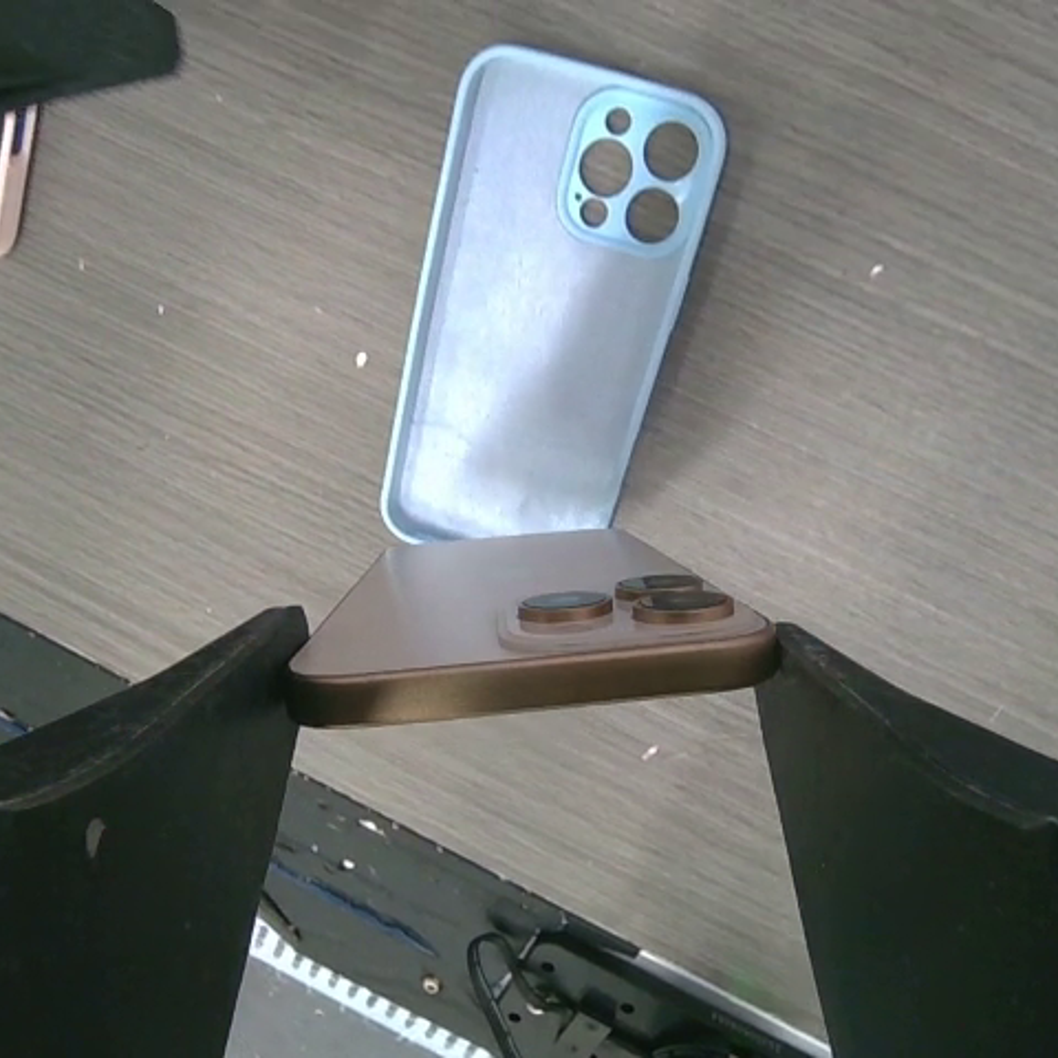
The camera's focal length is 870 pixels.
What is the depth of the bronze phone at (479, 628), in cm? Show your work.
Actual size ≈ 7.1 cm
Edge pixels: (309, 642), (749, 606)
Size in pixels = sqrt((749 - 309)^2 + (642 - 606)^2) = 441 px
Depth = focal length * actual size / size in pixels = 870 * 7.1 / 441 = 14.0 cm
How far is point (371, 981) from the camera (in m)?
0.423
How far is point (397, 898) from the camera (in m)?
0.402
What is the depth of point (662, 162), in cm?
25.9
